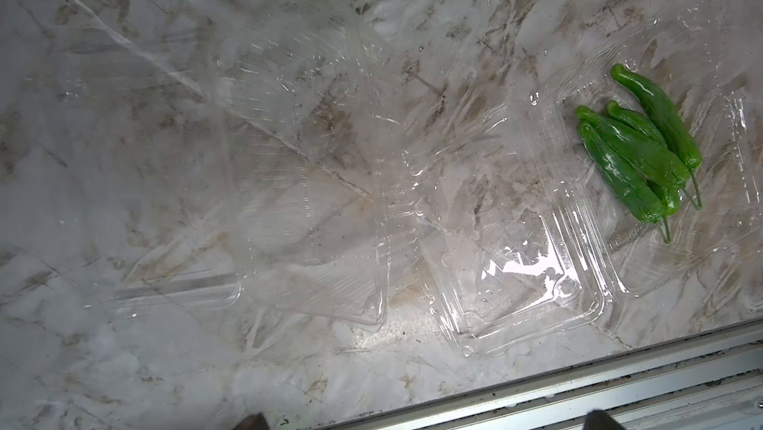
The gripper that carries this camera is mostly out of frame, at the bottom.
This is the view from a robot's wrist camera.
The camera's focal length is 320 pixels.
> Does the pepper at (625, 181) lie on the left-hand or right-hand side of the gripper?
Looks like right.
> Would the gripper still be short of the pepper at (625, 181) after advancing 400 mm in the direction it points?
No
